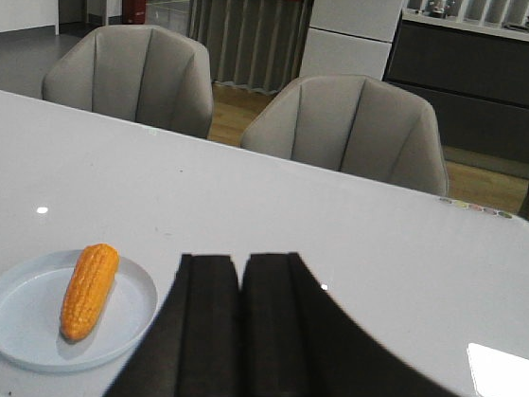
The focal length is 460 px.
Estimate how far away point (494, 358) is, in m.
0.562
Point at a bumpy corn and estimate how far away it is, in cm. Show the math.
Location: (91, 281)
Endpoints: (69, 285), (105, 298)
Span in pixels = √((105 - 69)² + (298 - 285)²) = 38 px
Real span ≈ 4.2 cm
Depth = focal length × real span / span in pixels = 460 × 4.2 / 38 = 50.8 cm
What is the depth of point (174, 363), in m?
0.074
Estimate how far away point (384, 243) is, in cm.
76.4
